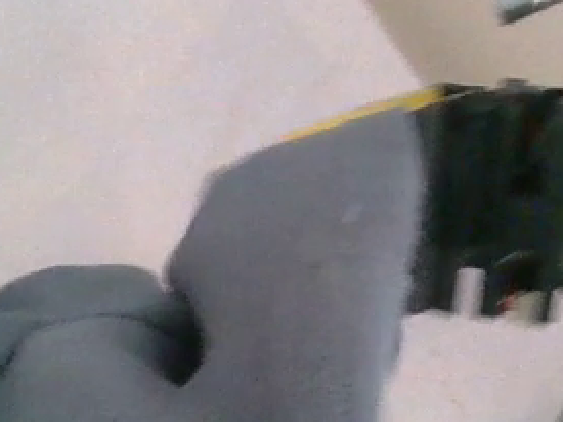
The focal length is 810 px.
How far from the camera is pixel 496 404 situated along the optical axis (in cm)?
56.5

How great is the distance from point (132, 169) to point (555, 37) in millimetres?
389

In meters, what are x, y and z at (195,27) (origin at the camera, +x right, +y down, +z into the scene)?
(-0.056, -0.120, 0.550)

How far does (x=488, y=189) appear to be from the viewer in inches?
8.55

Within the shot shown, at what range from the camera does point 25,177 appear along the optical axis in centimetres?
42.5

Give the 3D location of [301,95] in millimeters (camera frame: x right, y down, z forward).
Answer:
(15, -81, 585)

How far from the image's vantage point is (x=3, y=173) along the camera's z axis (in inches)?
16.46

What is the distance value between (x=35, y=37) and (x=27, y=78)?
29 millimetres

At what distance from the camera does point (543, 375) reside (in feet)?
2.008

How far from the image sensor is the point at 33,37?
0.468 m

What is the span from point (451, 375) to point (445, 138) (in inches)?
14.40

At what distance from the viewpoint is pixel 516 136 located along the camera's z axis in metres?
0.215

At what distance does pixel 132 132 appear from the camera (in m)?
0.480

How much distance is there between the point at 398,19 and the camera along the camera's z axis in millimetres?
745

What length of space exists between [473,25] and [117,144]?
0.372 meters

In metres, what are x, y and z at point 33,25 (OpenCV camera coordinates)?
(-0.139, -0.103, 0.472)
